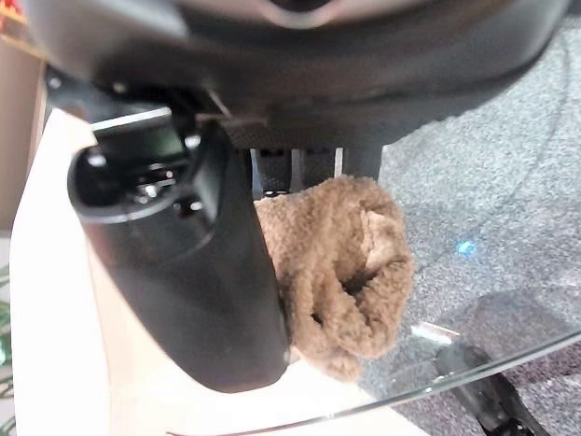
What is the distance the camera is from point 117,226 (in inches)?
1.95

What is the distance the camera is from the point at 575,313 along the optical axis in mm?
370

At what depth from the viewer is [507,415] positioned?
36.0 cm

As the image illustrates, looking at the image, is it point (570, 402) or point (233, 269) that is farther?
point (570, 402)

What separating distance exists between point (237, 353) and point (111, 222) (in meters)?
0.048

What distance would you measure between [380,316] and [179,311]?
5.2cm

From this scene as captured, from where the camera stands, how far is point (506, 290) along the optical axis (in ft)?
1.397

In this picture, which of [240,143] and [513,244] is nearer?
[240,143]

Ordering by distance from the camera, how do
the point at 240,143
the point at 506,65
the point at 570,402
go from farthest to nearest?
the point at 570,402 > the point at 240,143 > the point at 506,65

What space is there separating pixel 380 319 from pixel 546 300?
0.470 metres

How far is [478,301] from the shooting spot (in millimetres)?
445

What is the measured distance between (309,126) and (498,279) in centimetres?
50.2

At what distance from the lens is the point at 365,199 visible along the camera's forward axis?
85 millimetres

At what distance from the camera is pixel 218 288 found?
0.205 feet

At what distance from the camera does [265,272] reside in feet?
0.245

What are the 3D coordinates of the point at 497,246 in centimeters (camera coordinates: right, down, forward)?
(32.6, 4.6, 44.6)

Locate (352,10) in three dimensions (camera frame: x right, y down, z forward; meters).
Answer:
(0.009, -0.029, 0.041)

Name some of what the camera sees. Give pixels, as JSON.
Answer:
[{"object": "cloth", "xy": [339, 268]}]
